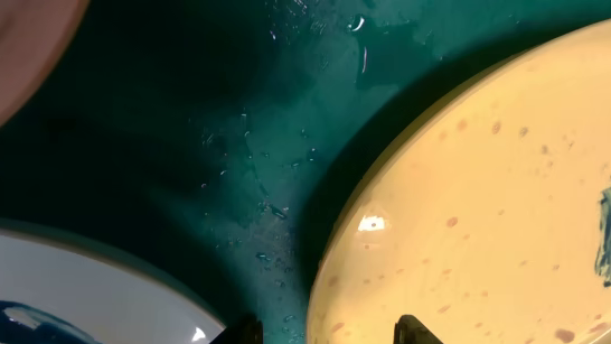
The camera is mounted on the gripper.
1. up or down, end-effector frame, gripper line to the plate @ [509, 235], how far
Up: 0.2cm.
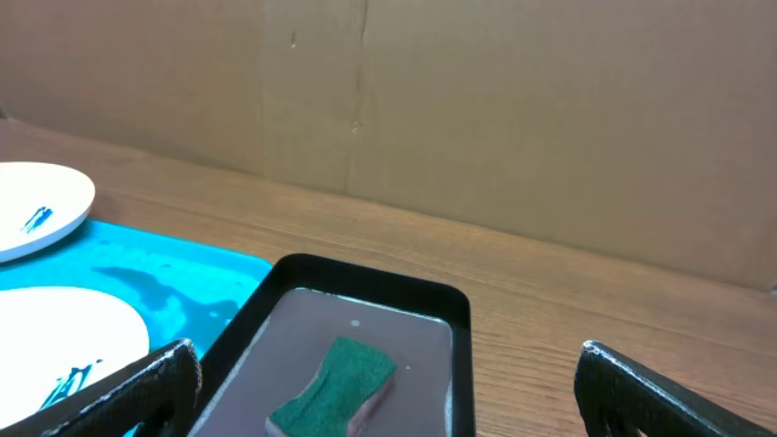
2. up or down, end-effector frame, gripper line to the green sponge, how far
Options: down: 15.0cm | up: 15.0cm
down: 15.0cm
